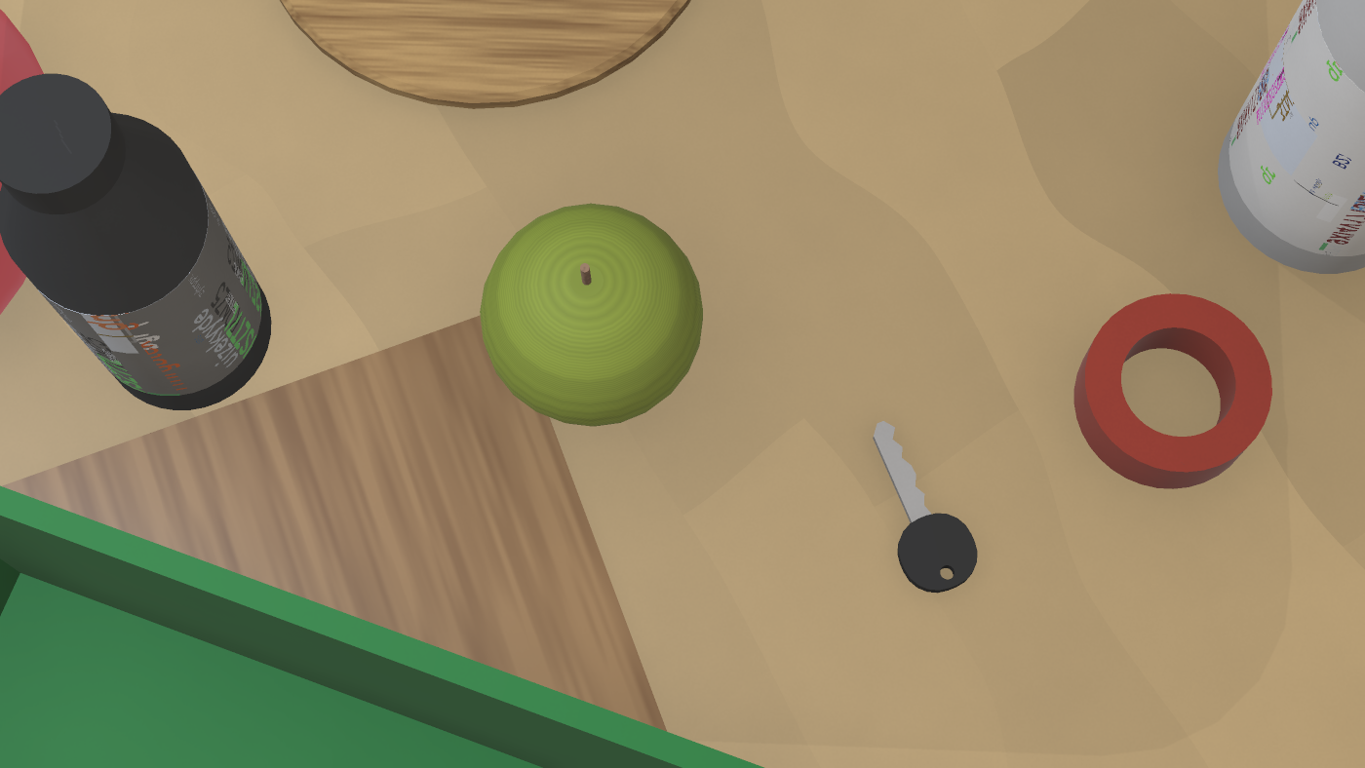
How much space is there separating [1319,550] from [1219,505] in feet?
0.10

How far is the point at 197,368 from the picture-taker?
601 millimetres

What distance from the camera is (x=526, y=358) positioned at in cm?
58.4

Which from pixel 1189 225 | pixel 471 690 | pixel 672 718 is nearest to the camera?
pixel 471 690

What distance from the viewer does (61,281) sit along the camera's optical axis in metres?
0.53

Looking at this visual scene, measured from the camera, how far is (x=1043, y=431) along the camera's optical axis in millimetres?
626

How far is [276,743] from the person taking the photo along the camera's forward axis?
1.961ft

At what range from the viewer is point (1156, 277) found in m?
0.64

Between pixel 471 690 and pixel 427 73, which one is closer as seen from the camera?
pixel 471 690

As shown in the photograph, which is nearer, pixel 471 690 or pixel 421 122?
pixel 471 690

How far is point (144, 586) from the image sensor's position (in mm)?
528

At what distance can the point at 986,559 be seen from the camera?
61.5 cm

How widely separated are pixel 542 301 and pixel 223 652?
5.30 inches

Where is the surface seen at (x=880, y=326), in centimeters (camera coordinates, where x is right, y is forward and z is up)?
(5.8, 63.5, 1.7)

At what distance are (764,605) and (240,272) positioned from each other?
17.2 cm

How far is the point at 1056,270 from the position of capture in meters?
0.64

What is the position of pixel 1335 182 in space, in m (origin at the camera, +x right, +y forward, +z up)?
(0.174, 0.582, 0.054)

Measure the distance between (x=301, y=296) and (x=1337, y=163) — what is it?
11.55 inches

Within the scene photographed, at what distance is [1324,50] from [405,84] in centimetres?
26.6

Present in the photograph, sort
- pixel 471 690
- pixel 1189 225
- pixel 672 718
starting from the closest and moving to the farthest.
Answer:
pixel 471 690 → pixel 672 718 → pixel 1189 225

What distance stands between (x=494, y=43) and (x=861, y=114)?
0.11m

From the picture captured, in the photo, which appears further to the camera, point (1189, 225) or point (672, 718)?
point (1189, 225)

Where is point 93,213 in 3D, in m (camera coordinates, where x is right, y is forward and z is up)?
(-0.139, 0.515, 0.040)
